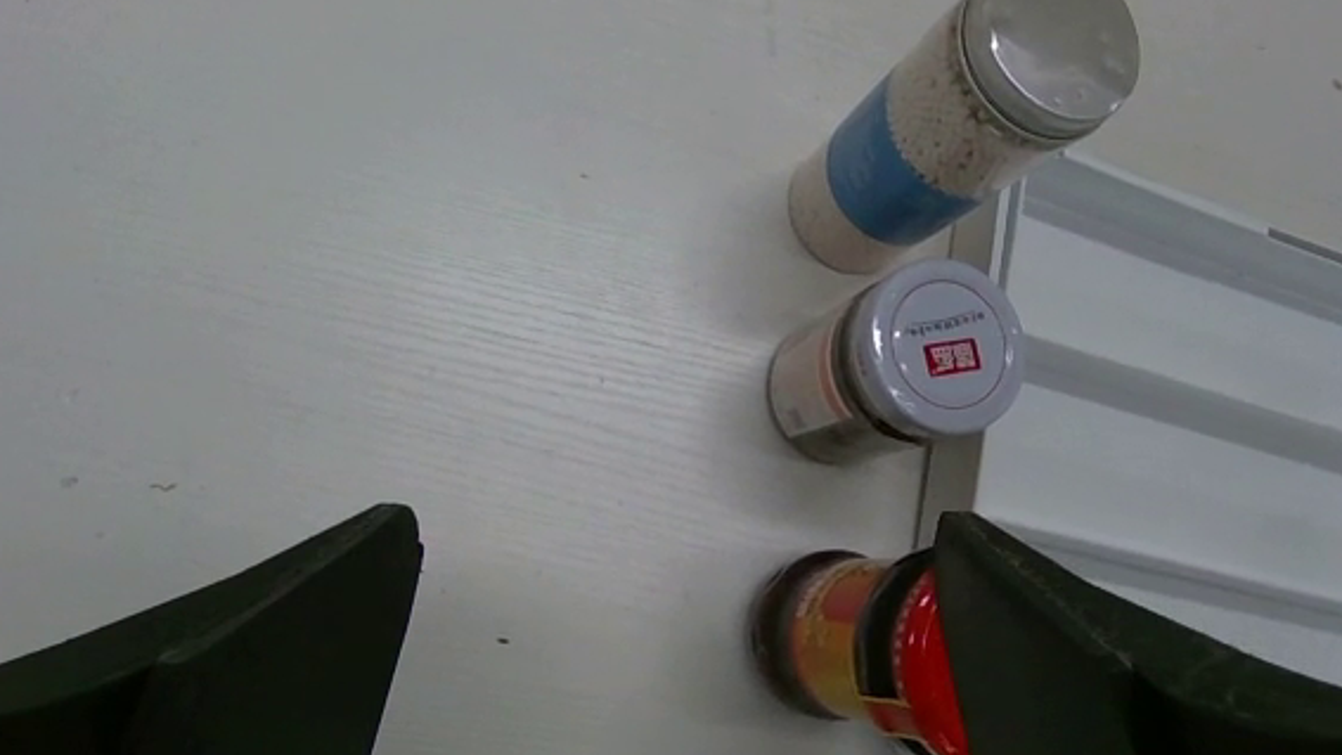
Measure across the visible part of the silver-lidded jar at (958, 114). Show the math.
True size ~ 5.4 cm
Edge pixels: (904, 60), (1019, 175)
Apparent size = sqrt((1019 - 904)**2 + (175 - 60)**2) = 163 px
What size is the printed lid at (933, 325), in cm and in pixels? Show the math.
True size ~ 6.0 cm
Edge pixels: (929, 260), (942, 435)
Apparent size = sqrt((942 - 929)**2 + (435 - 260)**2) = 175 px
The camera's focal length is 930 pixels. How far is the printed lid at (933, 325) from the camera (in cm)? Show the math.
Depth = focal length * true size / apparent size = 930 * 6.0 / 175 = 31.9 cm
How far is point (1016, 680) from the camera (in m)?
0.11
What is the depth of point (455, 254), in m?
0.36
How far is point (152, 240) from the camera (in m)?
0.33
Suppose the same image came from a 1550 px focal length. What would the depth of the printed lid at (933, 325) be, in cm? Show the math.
Depth = focal length * true size / apparent size = 1550 * 6.0 / 175 = 53.1 cm
